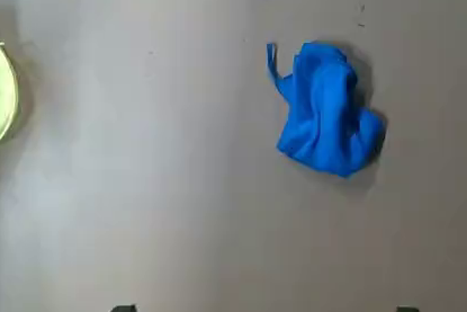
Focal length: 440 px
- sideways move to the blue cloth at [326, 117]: 4.5 cm to the right
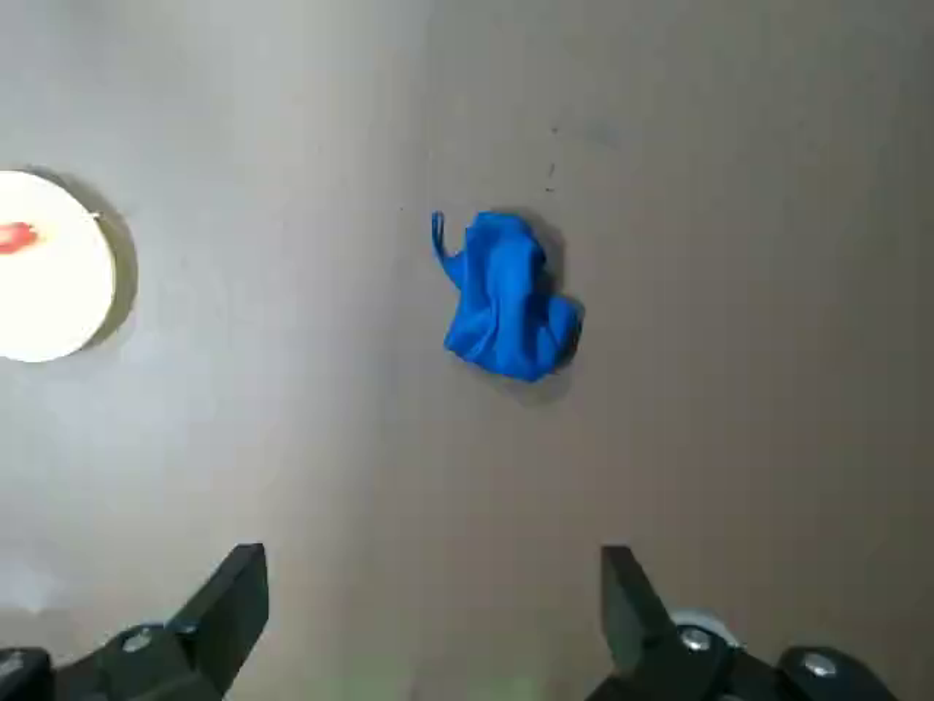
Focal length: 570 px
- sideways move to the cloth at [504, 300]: 3.9 cm to the right
